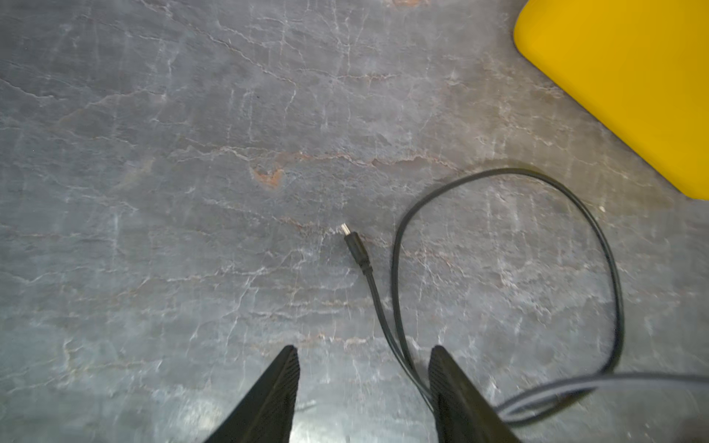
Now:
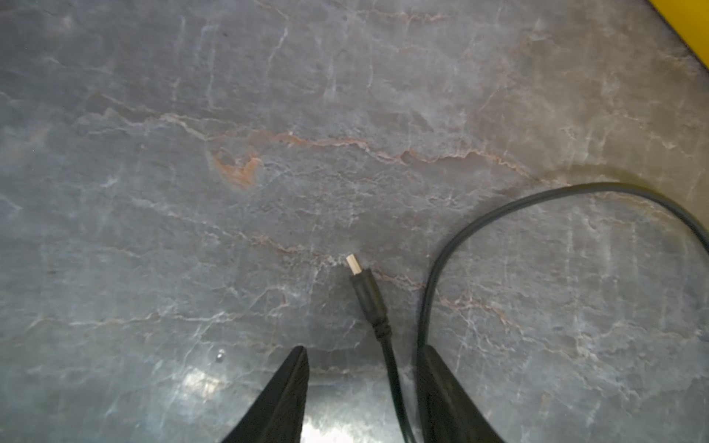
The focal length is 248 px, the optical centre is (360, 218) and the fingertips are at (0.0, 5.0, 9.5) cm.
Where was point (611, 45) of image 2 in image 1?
[502, 83]
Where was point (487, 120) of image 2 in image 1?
[426, 136]
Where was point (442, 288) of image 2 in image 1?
[405, 245]
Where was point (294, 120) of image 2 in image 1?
[303, 144]
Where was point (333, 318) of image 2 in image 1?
[335, 268]
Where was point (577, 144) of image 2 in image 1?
[487, 147]
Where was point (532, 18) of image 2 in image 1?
[449, 72]
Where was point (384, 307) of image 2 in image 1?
[367, 255]
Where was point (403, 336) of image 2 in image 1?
[382, 277]
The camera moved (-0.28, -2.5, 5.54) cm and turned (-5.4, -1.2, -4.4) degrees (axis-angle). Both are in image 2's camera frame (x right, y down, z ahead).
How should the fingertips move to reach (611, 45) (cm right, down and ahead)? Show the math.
In image 1: (502, 83)
Lens distortion: small
Corrected for the turn = (502, 83) rotated by (5.4, 1.2, 4.4) degrees = (529, 62)
Parallax in x = 529 - 611 = -82 px
Pixels from centre = 529 - 360 = 169 px
Depth = (focal length · move right - pixels from centre · move ahead) / parallax = (248 · (-0.28) - 169 · 5.54) / (-82) = (-69.44 - 936.26) / (-82) = -1005.7 / (-82) = 12.3 cm
Right of the camera ≈ 12.5 cm
Down from the camera ≈ -8.1 cm
Offset = (right, down, depth) - fingertips = (12.5, -8.1, 12.3) - (0.0, 5.0, 9.5) = (12.5, -13.1, 2.8) cm
Between the fingers? no
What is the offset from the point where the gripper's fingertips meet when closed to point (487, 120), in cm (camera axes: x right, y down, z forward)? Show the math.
In image 1: (426, 136)
Lens distortion: small
Corrected for the turn = (426, 136) rotated by (5.4, 1.2, 4.4) degrees = (441, 114)
Parallax in x = 441 - 487 = -46 px
Pixels from centre = 441 - 360 = 81 px
Depth = (focal length · move right - pixels from centre · move ahead) / parallax = (248 · (-0.28) - 81 · 5.54) / (-46) = (-69.44 - 448.74) / (-46) = -518.18 / (-46) = 11.3 cm
Right of the camera ≈ 5.8 cm
Down from the camera ≈ -4.2 cm
Offset = (right, down, depth) - fingertips = (5.8, -4.2, 11.3) - (0.0, 5.0, 9.5) = (5.8, -9.2, 1.8) cm
Between the fingers? no
